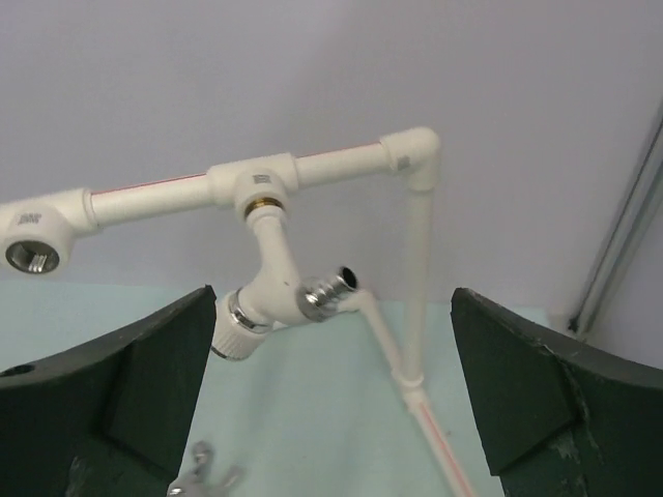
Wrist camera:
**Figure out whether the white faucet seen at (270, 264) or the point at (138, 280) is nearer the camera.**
The white faucet seen at (270, 264)

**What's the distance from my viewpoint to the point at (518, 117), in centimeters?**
49.3 cm

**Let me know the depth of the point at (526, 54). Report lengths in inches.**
17.7 in

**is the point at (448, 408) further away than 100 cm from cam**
No

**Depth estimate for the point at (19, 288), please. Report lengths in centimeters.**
82.0 cm

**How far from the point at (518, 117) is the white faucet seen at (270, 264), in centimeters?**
40.1 cm

